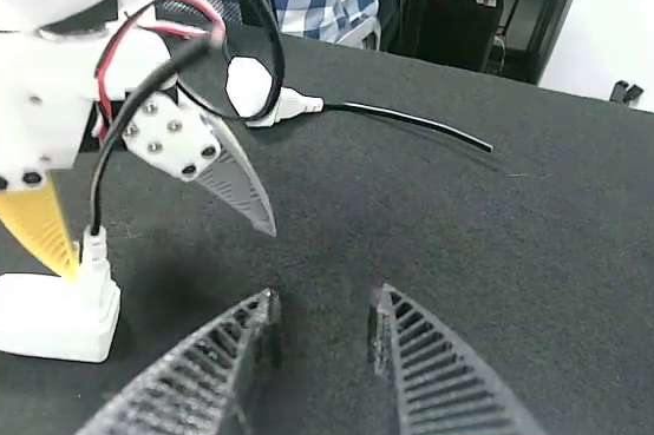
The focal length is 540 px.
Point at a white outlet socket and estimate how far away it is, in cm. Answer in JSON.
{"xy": [37, 316], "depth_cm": 20.8}
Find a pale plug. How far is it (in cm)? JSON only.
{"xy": [92, 252], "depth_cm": 20.7}
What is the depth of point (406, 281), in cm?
25.5
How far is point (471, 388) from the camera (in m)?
0.10
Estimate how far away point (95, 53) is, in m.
0.16
